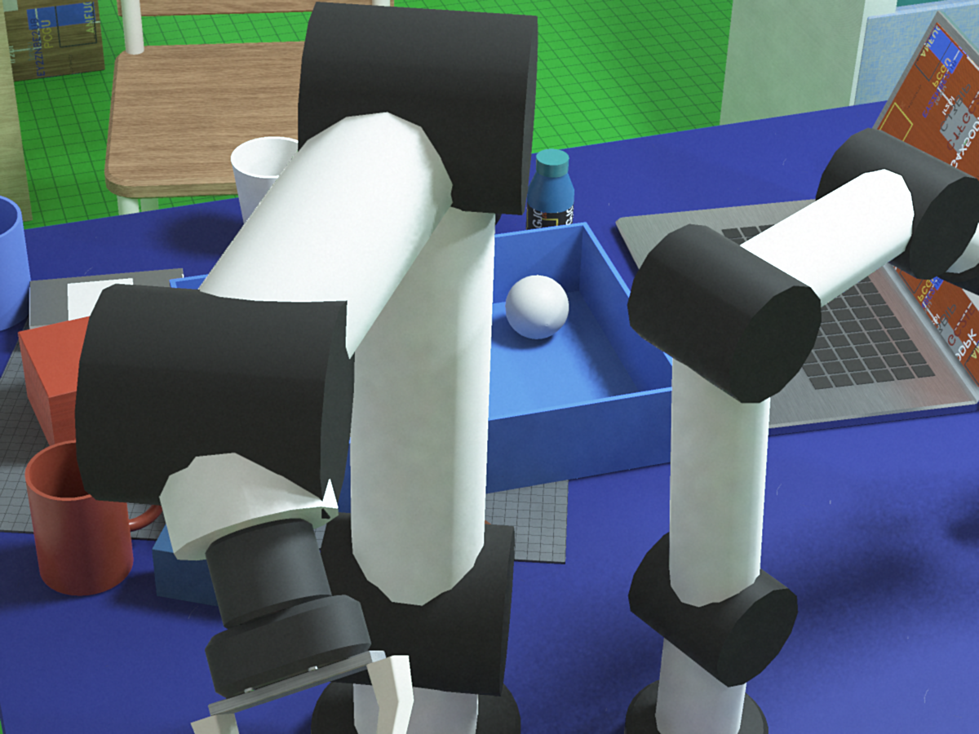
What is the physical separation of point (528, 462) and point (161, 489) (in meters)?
0.634

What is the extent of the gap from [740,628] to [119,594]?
50.1cm

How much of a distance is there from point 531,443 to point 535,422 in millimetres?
20

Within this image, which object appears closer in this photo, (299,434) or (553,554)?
(299,434)

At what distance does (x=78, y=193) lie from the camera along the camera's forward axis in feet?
11.312

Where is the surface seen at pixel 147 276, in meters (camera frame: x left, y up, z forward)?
(0.311, 0.083, 1.716)

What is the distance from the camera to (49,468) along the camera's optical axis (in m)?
1.418

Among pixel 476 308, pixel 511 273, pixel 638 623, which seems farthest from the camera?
pixel 511 273

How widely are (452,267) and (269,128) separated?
1.735 metres

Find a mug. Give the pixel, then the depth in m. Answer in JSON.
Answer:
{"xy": [77, 527], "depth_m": 1.378}

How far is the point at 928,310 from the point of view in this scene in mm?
1715

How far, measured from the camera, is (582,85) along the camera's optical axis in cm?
383.7

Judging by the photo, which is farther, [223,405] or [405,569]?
[405,569]

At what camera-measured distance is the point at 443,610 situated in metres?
1.164

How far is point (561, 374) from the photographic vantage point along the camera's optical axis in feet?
5.424

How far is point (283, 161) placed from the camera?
1801 mm

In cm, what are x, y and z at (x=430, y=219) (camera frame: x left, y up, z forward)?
(3.1, 7.7, 98.6)

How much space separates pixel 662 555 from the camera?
121.0cm
